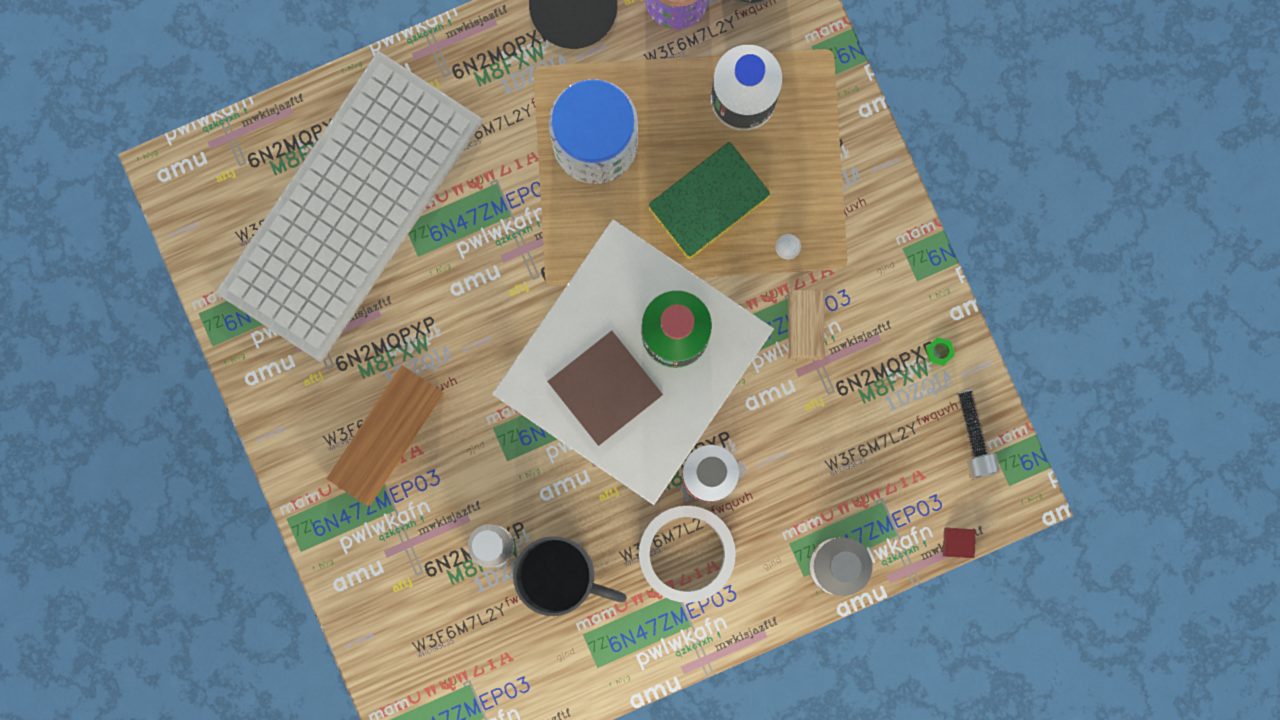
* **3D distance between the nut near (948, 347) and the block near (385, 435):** 1.9 ft
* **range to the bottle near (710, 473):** 8.5 ft
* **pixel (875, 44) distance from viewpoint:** 11.0 ft
